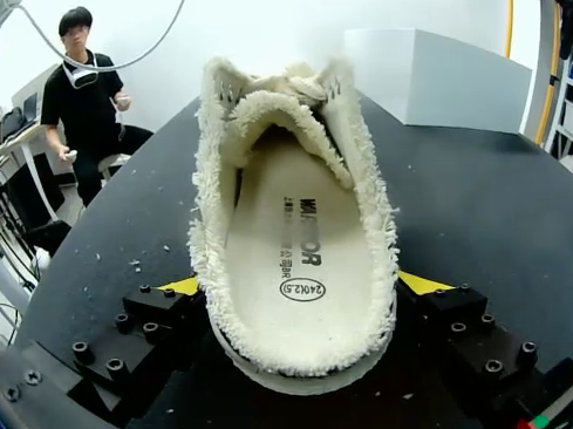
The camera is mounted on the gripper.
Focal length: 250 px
**If I'm looking through this camera, how far away is the white box located at <447, 73>? A rough figure will do. Reply in plain English.**
Along the camera's viewing axis, the white box located at <447, 73> is 250 millimetres out.

**What's the depth of the shoe located at <299, 225> in this frame? A rough figure will do. Reply in plain English.**
Relative to the camera, the shoe located at <299, 225> sits at a depth of 115 millimetres.

**how far away is pixel <379, 193> from the camera in this shot
A rough figure will do. Reply in plain English.**
In camera coordinates, pixel <379, 193> has a depth of 90 millimetres.

**So which is further, pixel <466, 352> or pixel <159, 68>? Reply in plain English.**
Of the two, pixel <466, 352> and pixel <159, 68>, the farther is pixel <159, 68>.

**Need depth of pixel <222, 353> from the camera. A rough figure will do. Reply in plain English.**
Pixel <222, 353> sits 99 millimetres from the camera.

